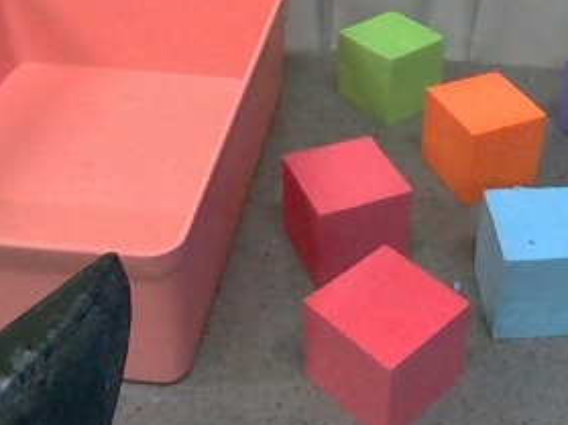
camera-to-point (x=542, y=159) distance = 59 cm.
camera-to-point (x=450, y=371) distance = 42 cm.
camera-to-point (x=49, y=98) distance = 66 cm.
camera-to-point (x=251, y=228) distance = 54 cm.
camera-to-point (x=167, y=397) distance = 44 cm.
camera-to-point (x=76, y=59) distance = 69 cm.
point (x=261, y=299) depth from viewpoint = 49 cm.
